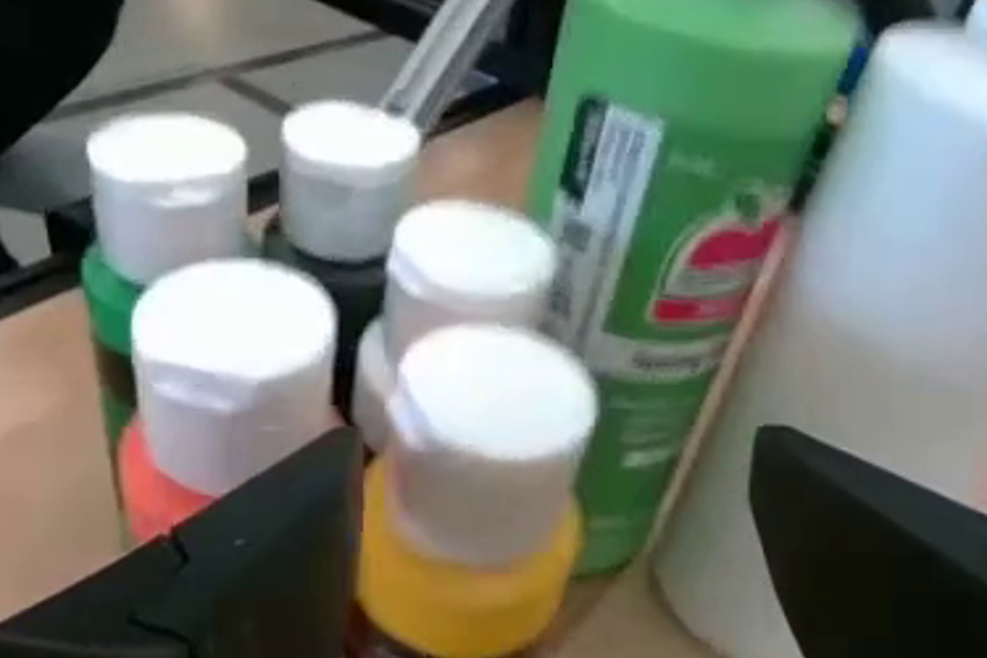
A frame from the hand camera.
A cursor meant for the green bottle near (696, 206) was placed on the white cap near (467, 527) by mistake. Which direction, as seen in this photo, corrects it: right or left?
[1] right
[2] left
1
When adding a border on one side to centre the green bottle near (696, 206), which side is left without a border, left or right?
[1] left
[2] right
1
